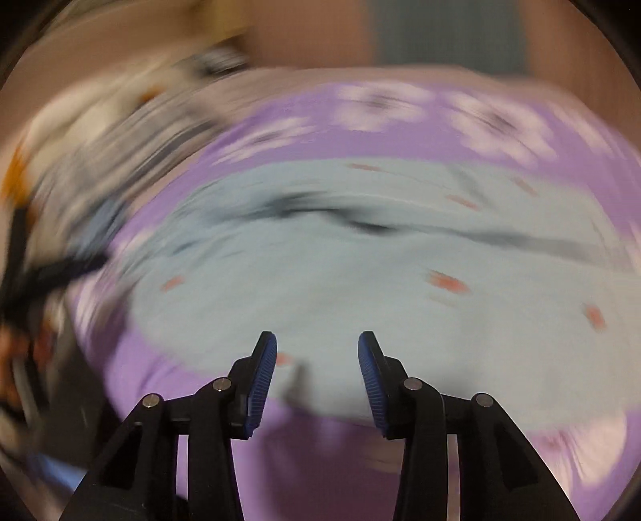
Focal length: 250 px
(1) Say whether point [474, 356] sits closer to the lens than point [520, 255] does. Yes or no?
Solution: Yes
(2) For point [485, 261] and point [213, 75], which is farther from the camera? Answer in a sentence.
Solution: Looking at point [485, 261] and point [213, 75], the one further back is point [213, 75].
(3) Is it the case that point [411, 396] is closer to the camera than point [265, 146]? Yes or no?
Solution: Yes
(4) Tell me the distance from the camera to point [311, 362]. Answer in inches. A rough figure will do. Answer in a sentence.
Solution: The distance between the camera and point [311, 362] comes out to 6 inches.
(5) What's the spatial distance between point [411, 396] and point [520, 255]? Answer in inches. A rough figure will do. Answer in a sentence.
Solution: Point [411, 396] and point [520, 255] sit about 8 inches from each other.
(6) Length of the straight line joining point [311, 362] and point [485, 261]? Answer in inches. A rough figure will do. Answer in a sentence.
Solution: Measured point to point, point [311, 362] and point [485, 261] are 7 inches apart.
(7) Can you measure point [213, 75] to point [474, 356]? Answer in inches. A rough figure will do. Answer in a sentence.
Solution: The distance from point [213, 75] to point [474, 356] is 57 inches.
